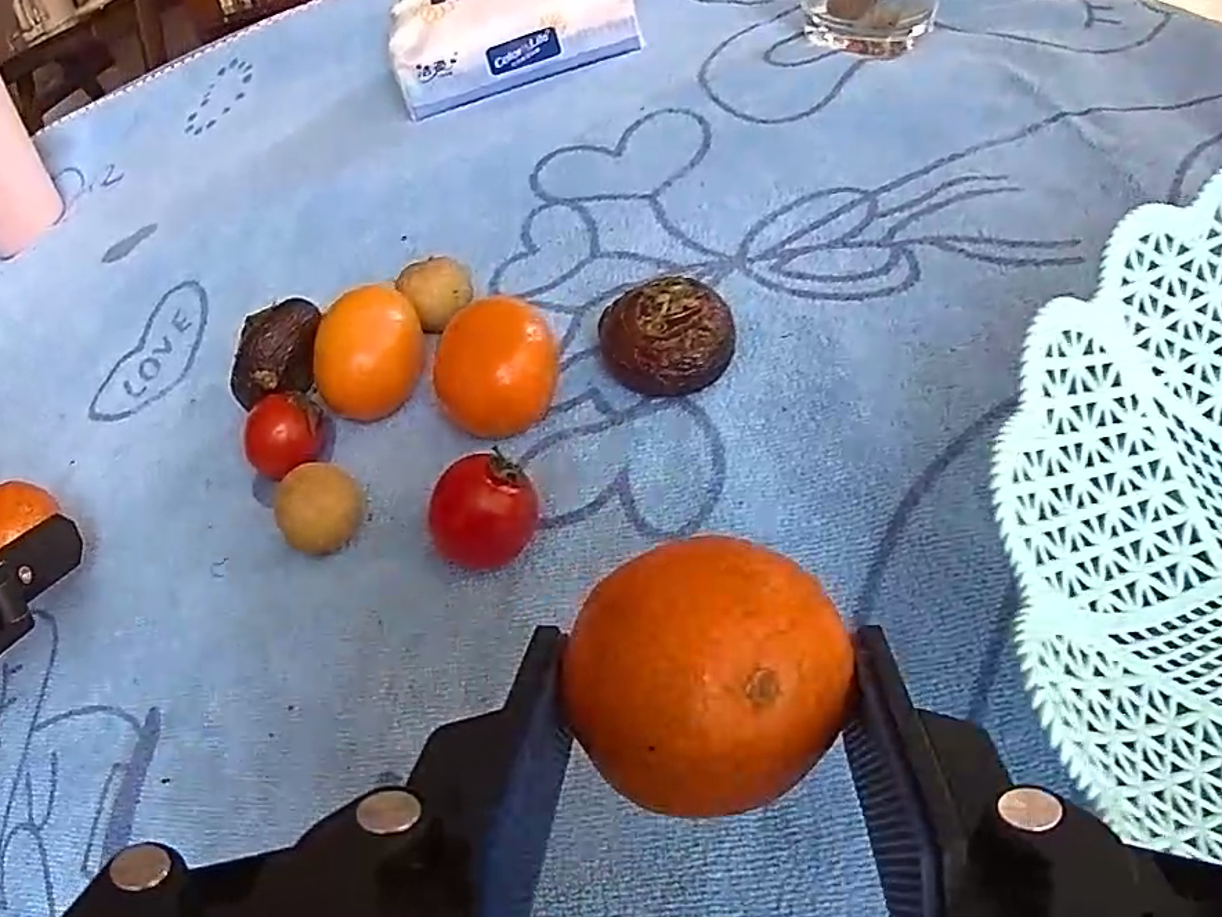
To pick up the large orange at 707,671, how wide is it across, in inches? 1.5 in
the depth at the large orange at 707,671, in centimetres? 9.8 cm
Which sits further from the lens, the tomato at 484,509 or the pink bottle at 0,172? the pink bottle
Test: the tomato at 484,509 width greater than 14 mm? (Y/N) Y
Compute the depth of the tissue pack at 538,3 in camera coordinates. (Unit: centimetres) 37.8 cm
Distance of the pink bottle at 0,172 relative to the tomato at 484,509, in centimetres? 50.3 cm
